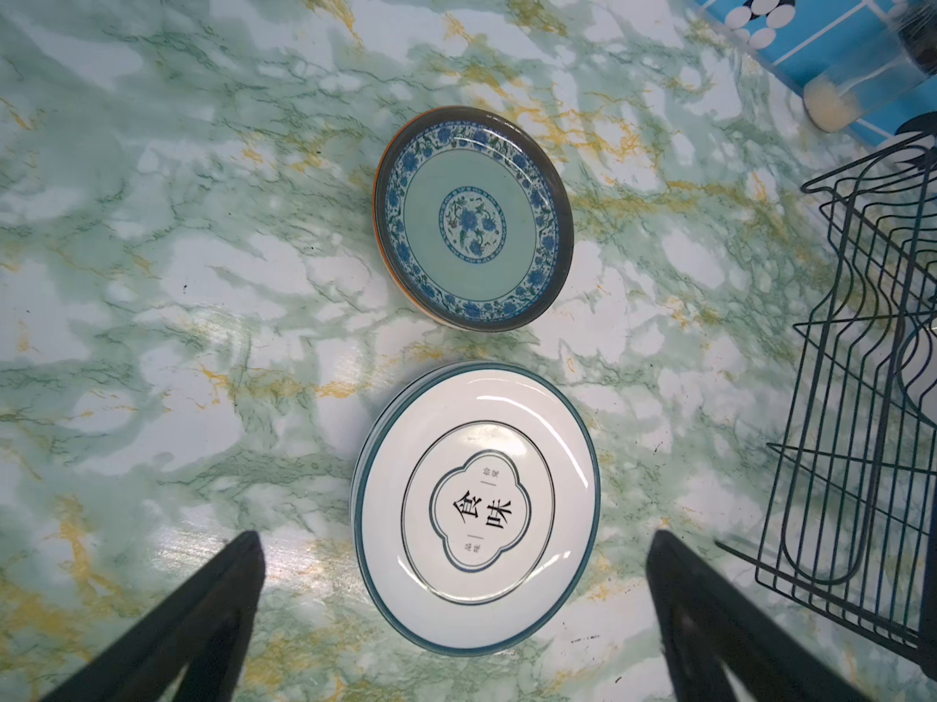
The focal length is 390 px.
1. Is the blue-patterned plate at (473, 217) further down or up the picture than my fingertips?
up
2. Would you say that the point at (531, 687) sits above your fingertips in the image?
no
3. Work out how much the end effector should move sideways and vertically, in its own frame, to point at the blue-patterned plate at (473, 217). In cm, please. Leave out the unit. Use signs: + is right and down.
[1.9, -2.7]
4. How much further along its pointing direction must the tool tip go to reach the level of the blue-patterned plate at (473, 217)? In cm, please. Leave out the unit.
23.0
